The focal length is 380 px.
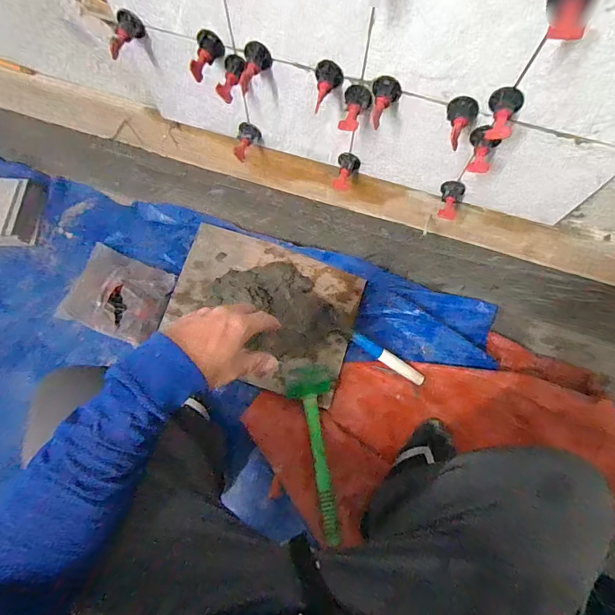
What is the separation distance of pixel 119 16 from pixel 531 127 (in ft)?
1.56

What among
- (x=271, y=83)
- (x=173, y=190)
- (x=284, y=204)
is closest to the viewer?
(x=271, y=83)

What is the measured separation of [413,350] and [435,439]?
0.20m

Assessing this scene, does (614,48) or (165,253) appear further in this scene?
(165,253)

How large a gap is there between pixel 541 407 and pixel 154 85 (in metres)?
0.90

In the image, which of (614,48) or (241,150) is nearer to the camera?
(614,48)

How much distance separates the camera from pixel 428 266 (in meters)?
0.79

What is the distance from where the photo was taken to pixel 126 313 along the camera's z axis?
33.47 inches

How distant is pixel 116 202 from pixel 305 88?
2.385ft

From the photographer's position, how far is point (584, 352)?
894 millimetres

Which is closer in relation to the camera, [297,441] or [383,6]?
[383,6]

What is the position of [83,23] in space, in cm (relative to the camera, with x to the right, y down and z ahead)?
(-28.9, -36.6, 48.3)

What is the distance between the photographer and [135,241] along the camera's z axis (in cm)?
92.9

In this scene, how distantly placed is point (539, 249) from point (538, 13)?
0.37 m

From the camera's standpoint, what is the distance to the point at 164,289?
87.9cm

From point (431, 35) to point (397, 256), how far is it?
477 mm

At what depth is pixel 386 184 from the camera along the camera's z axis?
0.57m

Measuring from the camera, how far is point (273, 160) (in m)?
0.60

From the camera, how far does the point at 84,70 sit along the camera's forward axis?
1.888 ft

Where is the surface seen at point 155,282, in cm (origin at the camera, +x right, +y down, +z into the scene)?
(-35.2, -5.8, 87.2)

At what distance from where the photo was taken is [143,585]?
0.40m

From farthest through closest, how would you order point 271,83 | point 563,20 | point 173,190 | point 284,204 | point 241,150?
point 173,190
point 284,204
point 241,150
point 271,83
point 563,20

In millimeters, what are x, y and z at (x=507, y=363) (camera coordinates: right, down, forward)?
(450, 125, 844)
